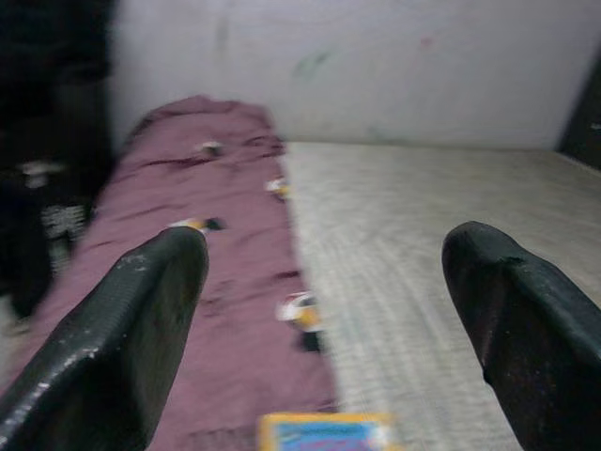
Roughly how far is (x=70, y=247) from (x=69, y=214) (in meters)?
0.09

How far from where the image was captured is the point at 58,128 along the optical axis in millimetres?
948

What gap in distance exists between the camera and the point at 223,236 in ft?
2.57

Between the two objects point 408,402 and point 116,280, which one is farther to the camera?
point 408,402

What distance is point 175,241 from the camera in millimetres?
87

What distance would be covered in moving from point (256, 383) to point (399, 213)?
62.7 cm

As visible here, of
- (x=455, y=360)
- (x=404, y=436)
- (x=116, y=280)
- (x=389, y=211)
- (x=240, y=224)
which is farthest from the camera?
(x=389, y=211)

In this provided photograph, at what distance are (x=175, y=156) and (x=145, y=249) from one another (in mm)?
1014

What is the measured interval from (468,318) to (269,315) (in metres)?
0.53

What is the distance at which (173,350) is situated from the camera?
82 millimetres

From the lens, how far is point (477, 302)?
0.08 meters

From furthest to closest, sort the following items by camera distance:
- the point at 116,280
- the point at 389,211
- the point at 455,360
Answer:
the point at 389,211, the point at 455,360, the point at 116,280

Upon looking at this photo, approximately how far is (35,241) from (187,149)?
1.545ft

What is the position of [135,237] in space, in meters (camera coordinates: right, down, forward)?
(-0.331, 0.020, 0.759)

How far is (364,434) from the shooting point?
17.48 inches

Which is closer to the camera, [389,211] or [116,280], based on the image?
[116,280]

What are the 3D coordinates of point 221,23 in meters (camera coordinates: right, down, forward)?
(-0.256, -0.642, 1.198)

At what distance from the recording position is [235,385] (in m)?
0.48

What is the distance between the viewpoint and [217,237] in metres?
0.78

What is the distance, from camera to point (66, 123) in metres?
0.97

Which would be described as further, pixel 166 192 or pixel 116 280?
pixel 166 192

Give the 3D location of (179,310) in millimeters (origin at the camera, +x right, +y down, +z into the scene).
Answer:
(-27, 19, 85)

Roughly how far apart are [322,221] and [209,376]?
49.9cm
